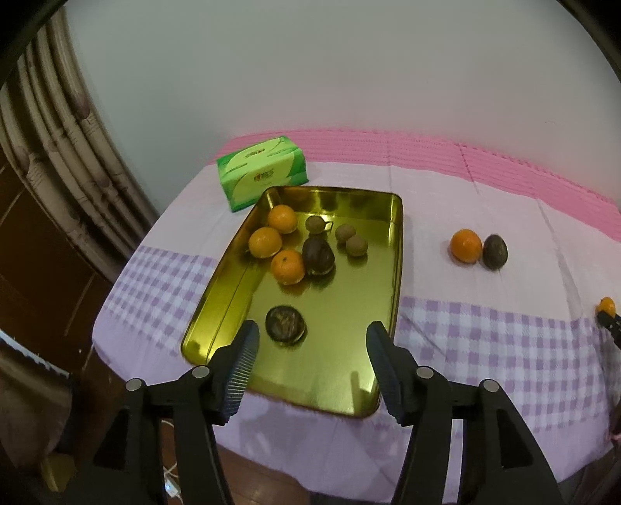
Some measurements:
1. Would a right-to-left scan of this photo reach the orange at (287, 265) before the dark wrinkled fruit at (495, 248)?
No.
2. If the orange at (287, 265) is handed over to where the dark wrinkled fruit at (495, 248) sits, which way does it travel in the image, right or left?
Right.
